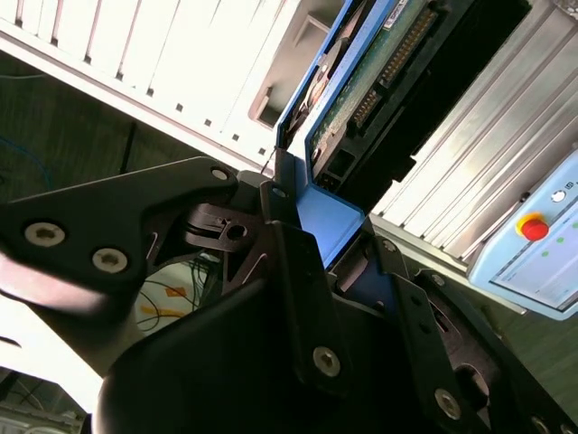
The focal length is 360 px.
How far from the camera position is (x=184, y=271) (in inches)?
58.15

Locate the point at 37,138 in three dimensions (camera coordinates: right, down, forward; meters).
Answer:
(-0.961, -0.292, 1.357)

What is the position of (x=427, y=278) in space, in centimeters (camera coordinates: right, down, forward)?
(4.8, 2.2, 12.2)

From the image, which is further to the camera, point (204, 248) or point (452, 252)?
point (452, 252)

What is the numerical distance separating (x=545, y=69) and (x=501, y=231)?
0.208 meters

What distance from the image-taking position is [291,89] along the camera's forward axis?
0.433m

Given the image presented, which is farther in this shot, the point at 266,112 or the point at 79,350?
the point at 266,112

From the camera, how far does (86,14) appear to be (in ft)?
1.329

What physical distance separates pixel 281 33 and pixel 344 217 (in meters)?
0.346

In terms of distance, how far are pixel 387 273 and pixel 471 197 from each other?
0.463 metres

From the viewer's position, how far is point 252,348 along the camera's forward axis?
0.226ft

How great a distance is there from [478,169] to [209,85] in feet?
1.226

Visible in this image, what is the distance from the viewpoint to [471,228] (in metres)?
0.537

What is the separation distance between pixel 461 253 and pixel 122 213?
57.9cm

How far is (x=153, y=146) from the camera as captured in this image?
1348mm

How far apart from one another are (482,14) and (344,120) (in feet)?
0.164

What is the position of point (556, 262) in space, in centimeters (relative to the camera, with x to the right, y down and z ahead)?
(40.0, 7.1, 52.6)

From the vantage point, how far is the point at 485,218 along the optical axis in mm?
528

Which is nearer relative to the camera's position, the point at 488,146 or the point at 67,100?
the point at 488,146

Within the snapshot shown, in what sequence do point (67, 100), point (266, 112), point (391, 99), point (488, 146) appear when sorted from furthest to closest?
point (67, 100)
point (488, 146)
point (266, 112)
point (391, 99)

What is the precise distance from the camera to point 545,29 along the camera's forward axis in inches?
15.60

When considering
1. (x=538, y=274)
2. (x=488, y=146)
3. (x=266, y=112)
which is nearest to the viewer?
(x=266, y=112)

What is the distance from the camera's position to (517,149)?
47.1 cm
